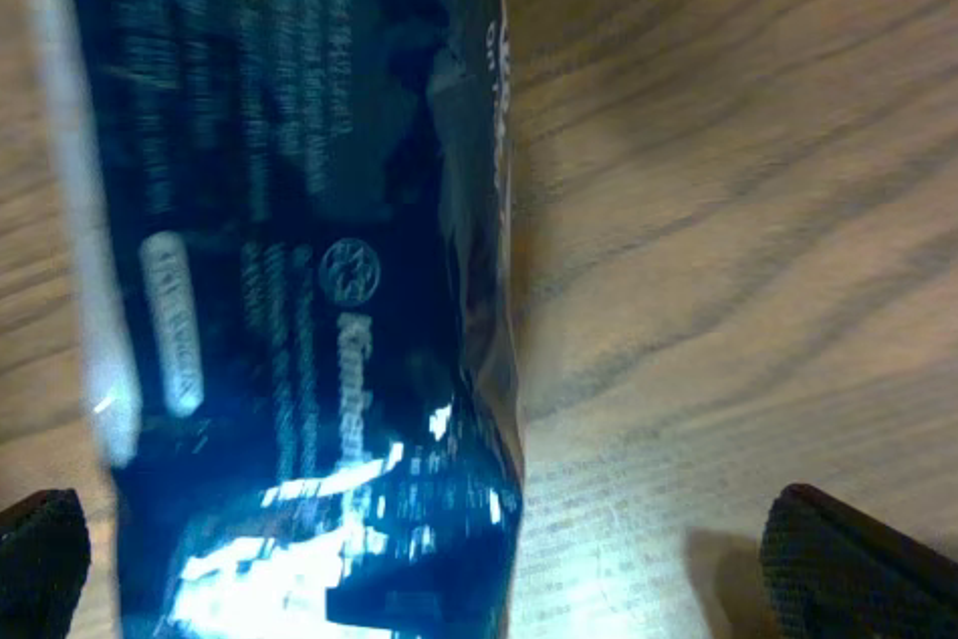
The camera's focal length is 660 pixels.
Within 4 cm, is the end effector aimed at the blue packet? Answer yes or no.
No
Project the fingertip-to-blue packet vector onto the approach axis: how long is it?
0.7 cm
